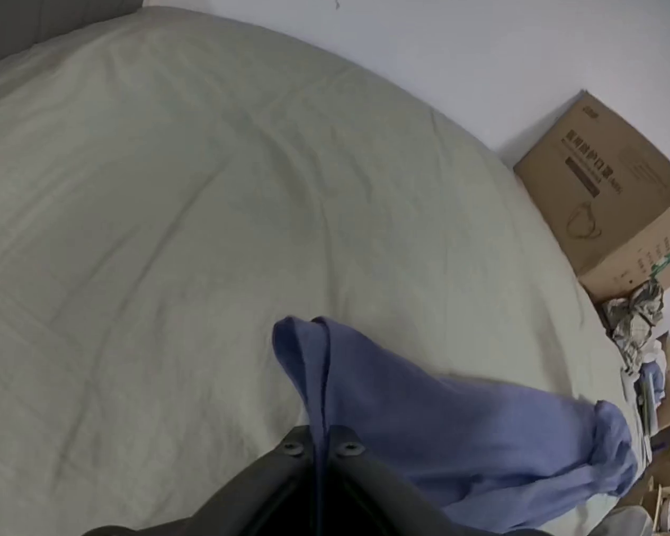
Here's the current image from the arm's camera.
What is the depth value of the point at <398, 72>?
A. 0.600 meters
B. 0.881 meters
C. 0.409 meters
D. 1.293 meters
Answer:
B. 0.881 meters
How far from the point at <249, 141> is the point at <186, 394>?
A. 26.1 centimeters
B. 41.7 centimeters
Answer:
A. 26.1 centimeters
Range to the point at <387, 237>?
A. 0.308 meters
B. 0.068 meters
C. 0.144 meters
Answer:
A. 0.308 meters
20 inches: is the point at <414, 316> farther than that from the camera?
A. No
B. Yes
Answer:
A. No
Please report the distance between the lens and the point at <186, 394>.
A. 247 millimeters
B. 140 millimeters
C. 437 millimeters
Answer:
B. 140 millimeters
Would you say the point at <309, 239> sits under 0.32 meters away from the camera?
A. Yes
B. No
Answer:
A. Yes
